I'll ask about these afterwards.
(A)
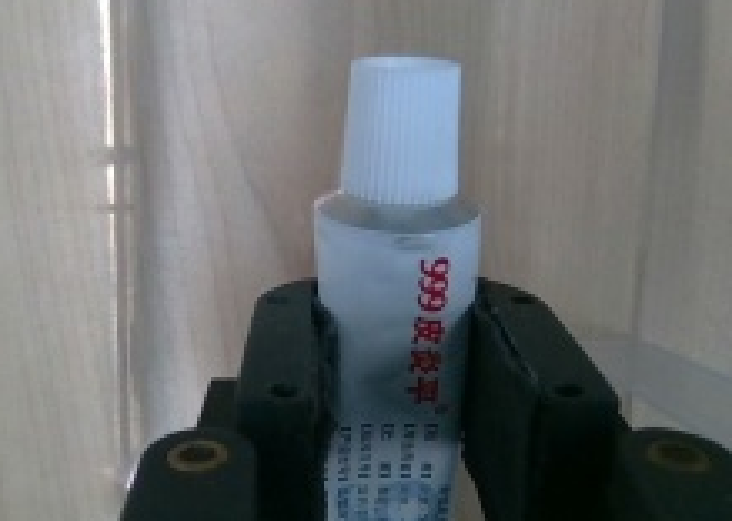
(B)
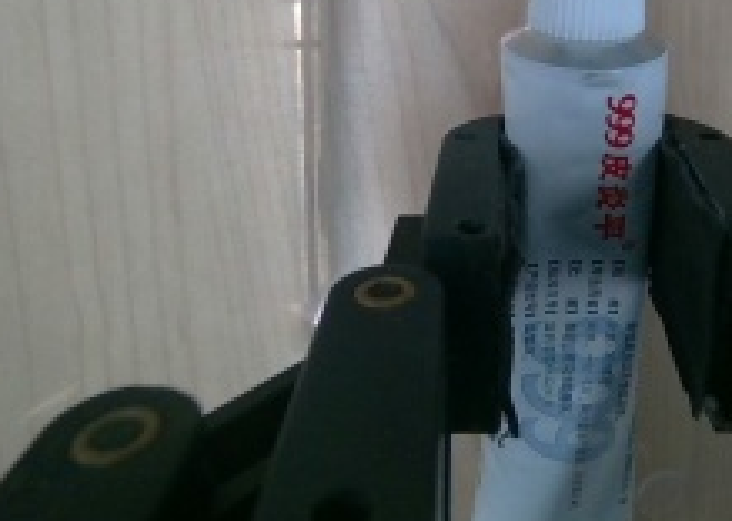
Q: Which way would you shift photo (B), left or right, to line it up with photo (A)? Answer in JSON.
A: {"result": "left"}
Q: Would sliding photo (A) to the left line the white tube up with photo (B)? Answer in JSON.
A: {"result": "no"}
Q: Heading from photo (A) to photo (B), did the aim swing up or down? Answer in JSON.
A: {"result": "down"}
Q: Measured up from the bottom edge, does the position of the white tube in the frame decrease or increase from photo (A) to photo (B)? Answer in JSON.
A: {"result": "increase"}
